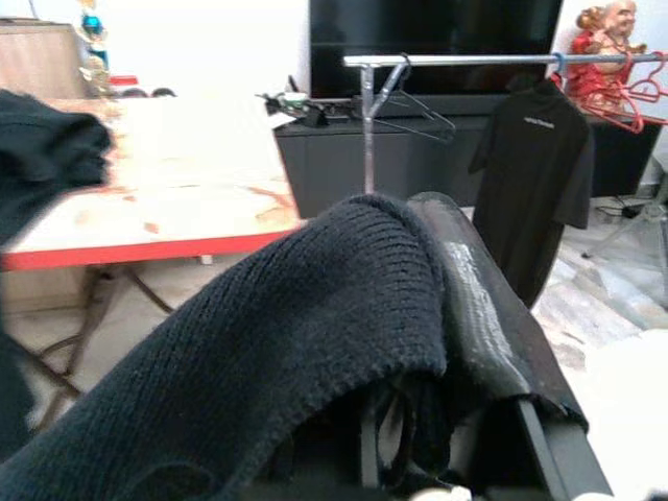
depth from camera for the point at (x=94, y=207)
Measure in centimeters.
44.4 centimeters
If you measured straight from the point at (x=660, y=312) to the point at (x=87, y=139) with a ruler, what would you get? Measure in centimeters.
163.7 centimeters
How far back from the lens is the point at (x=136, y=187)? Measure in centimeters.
48.7 centimeters
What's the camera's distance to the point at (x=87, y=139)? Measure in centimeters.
47.4 centimeters
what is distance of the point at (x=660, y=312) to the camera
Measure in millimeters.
1350 millimeters
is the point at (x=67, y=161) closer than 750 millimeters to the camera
Yes
